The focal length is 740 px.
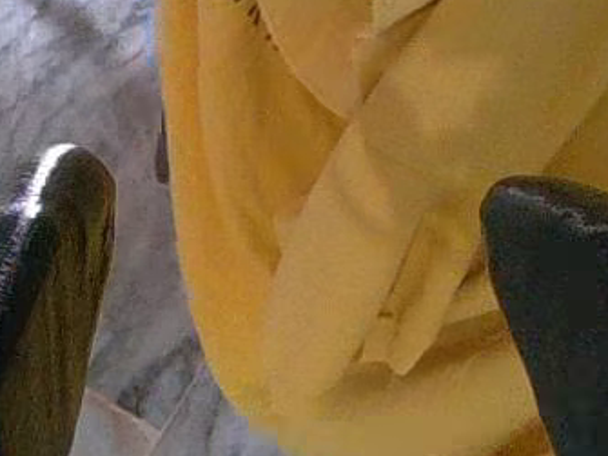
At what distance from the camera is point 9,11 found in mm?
995

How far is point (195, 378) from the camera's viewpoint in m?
0.785

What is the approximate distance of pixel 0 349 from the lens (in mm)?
61

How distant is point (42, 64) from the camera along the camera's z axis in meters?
0.956

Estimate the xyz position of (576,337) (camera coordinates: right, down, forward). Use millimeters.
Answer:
(29, 11, 81)

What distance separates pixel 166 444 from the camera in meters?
0.746

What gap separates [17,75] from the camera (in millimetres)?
938

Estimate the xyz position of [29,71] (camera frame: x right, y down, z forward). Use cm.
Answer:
(-36.6, -20.8, 94.6)

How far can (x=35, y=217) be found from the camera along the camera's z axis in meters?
0.076

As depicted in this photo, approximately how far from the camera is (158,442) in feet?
2.445

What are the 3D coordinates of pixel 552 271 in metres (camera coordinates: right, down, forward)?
(0.028, 0.005, 0.086)

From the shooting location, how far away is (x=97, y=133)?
0.916 m
